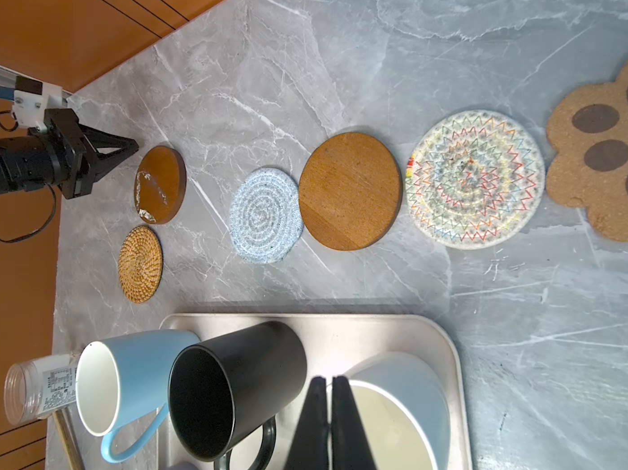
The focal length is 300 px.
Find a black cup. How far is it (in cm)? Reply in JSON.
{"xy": [238, 376], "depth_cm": 23.7}
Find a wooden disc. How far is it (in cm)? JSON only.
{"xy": [352, 178], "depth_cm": 29.1}
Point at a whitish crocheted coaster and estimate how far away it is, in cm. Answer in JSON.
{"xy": [474, 177], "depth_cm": 24.3}
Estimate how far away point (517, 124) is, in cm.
23.1
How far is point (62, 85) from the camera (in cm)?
64.1
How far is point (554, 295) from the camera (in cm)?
21.7
